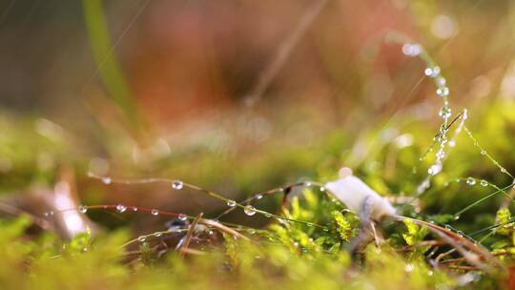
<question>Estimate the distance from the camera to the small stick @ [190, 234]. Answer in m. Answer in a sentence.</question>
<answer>The z-distance from the camera to the small stick @ [190, 234] is 0.265 metres.</answer>
